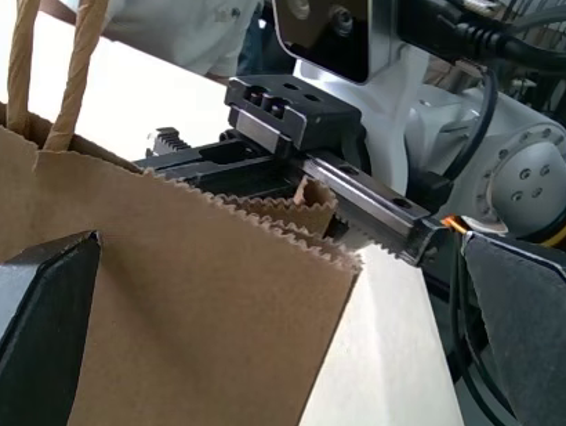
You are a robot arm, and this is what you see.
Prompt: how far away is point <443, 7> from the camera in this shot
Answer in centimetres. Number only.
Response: 14.8

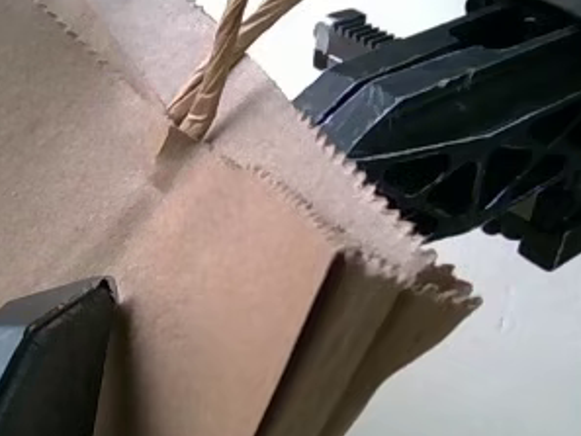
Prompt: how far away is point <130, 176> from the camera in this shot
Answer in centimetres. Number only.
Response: 10.2

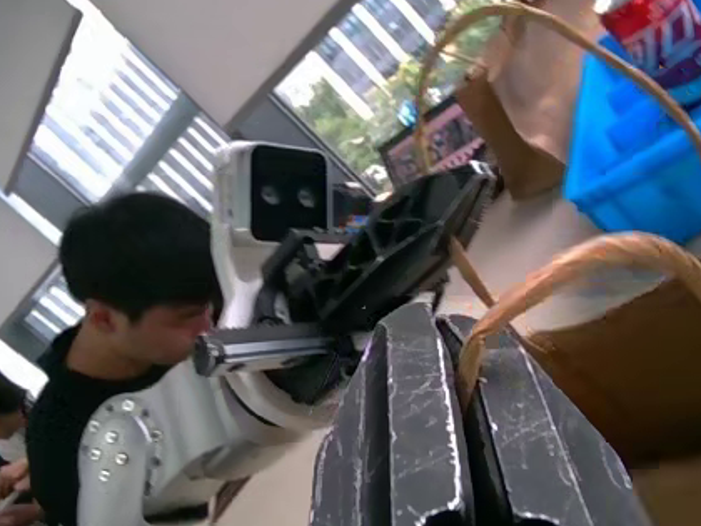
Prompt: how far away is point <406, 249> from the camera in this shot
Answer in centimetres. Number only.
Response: 19.9

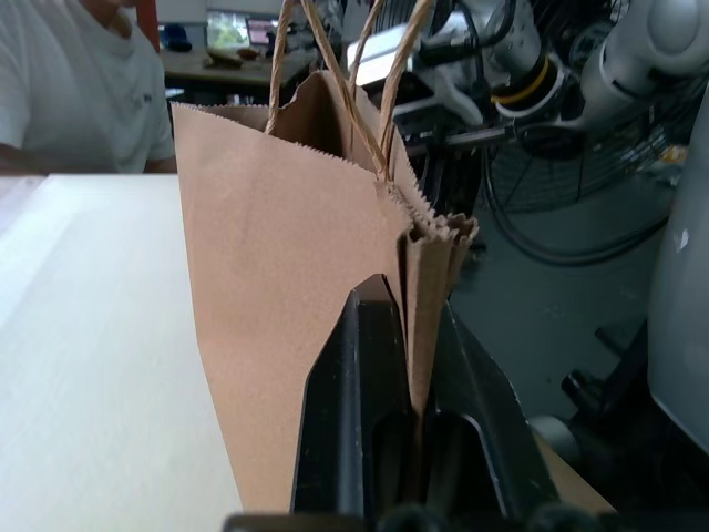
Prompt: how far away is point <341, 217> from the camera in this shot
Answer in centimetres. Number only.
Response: 9.8

